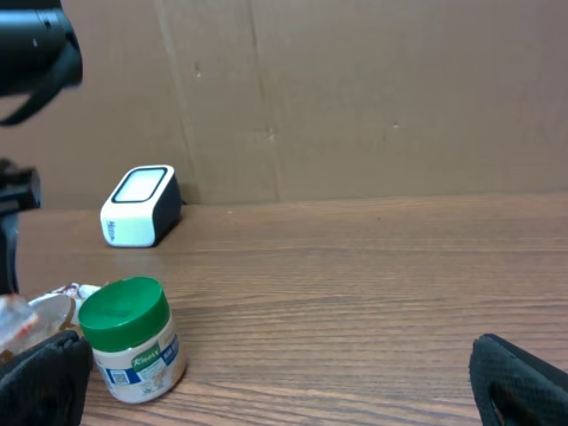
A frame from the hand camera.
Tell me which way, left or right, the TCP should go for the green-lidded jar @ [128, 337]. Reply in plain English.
In the photo, the green-lidded jar @ [128, 337] is found to the left of the gripper.
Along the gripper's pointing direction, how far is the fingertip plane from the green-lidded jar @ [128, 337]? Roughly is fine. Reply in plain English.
Looking down the gripper's axis, the fingertips are behind the green-lidded jar @ [128, 337] by 15 cm.
